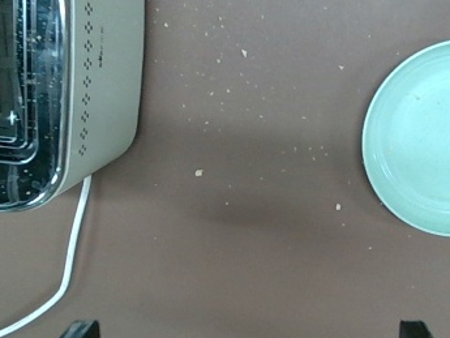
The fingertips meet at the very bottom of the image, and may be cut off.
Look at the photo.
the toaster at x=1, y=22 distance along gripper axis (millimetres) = 225
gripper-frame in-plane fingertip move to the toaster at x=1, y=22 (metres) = left: 0.202, then up: 0.131
